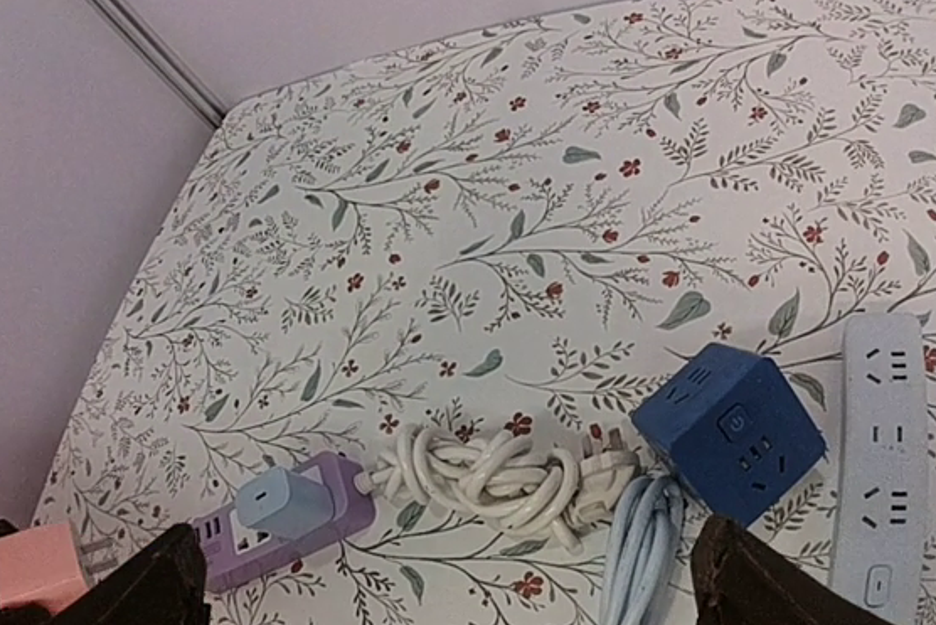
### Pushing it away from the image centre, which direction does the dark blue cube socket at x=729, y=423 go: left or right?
right

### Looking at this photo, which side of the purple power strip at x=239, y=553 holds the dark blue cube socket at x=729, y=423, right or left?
right

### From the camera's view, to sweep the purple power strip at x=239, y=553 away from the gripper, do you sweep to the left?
yes

